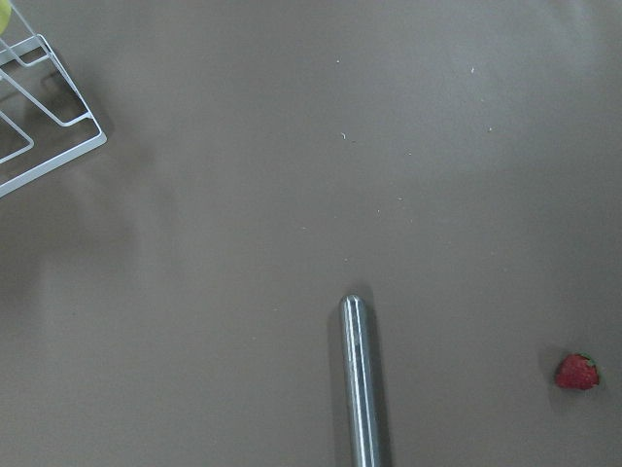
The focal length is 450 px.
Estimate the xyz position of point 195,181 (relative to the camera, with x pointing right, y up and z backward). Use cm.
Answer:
(-10.8, 5.1, -42.4)

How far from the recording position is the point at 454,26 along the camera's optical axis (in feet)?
1.63

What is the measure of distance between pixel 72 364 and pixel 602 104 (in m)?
0.58

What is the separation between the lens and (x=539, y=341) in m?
0.41

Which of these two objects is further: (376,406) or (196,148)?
(196,148)

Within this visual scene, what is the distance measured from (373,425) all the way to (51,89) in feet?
1.40

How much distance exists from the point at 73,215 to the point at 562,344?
459 millimetres

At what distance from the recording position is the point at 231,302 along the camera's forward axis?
397 mm

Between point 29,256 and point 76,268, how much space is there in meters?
0.04

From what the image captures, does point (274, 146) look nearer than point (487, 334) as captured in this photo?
No

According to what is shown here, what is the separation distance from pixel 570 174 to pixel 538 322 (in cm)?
15.8

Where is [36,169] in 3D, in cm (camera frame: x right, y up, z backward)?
(-24.7, 5.9, -40.4)

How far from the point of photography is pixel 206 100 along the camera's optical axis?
0.45 meters

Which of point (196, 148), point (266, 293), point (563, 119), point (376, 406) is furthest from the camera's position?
point (563, 119)

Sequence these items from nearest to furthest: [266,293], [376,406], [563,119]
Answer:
[376,406] → [266,293] → [563,119]

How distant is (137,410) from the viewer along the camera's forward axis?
368 millimetres

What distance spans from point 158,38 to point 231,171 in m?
0.16

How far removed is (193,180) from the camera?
1.390ft

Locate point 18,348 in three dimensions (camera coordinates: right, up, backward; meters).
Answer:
(-0.242, -0.093, -0.372)

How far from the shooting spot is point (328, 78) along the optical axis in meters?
0.47

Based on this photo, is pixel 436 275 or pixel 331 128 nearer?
pixel 436 275

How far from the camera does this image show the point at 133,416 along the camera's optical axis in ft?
1.20

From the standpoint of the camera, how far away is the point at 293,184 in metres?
0.43
